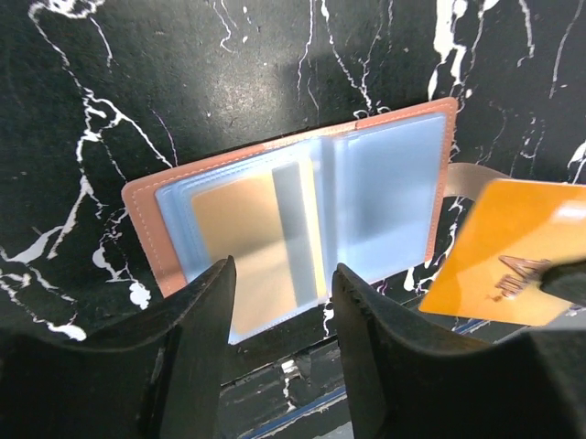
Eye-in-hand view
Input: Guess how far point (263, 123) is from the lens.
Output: Approximately 14.5 cm
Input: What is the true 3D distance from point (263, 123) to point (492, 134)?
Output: Approximately 14.4 cm
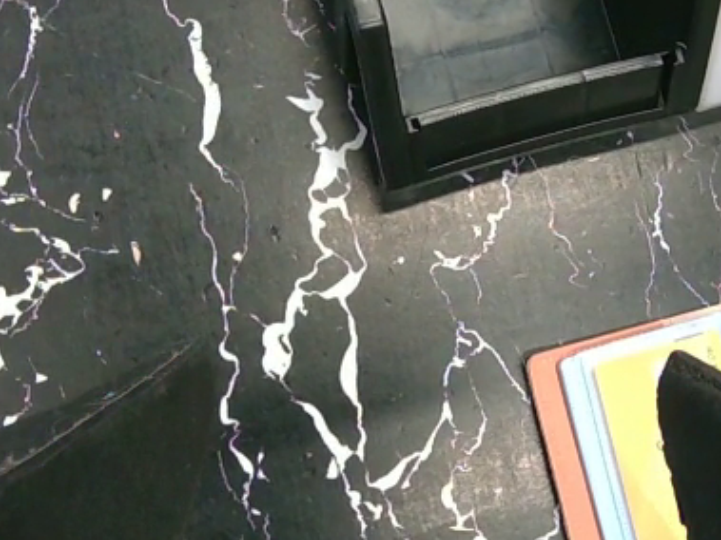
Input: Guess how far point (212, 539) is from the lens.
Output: Approximately 28.0 cm
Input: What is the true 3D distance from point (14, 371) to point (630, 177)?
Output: Approximately 24.4 cm
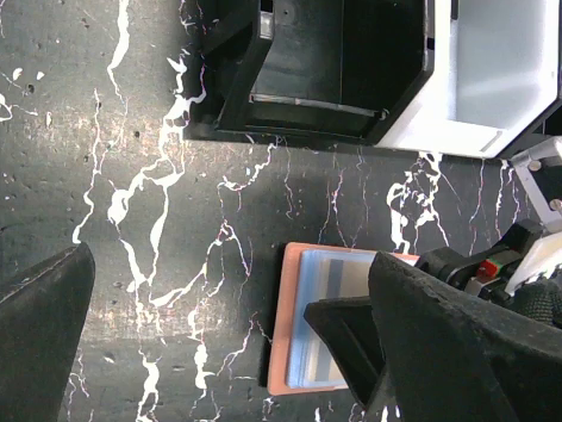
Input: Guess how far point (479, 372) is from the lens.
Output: Approximately 8.6 cm
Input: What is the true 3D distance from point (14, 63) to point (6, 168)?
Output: Approximately 5.8 cm
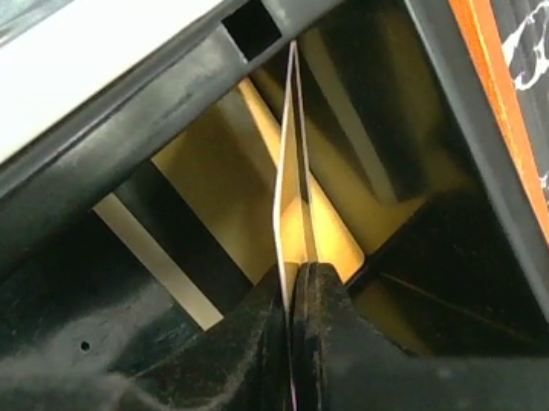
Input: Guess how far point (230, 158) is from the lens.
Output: Approximately 17.0 cm
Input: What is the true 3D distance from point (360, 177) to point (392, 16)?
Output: Approximately 6.6 cm
